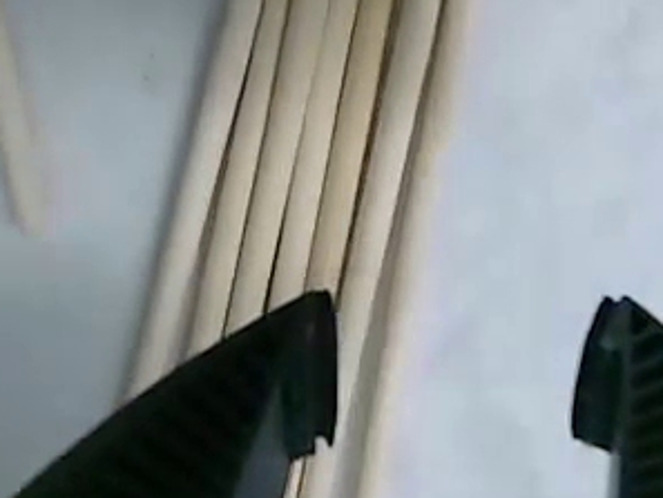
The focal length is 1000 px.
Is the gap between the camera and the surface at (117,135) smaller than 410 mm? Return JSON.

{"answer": true}

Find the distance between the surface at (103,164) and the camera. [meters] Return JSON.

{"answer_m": 0.172}

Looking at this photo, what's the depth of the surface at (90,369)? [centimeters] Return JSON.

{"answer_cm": 18.3}

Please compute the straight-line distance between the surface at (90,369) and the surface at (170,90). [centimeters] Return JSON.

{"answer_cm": 5.2}

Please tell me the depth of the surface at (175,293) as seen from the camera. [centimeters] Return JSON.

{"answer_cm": 17.6}

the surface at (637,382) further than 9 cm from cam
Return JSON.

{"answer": true}

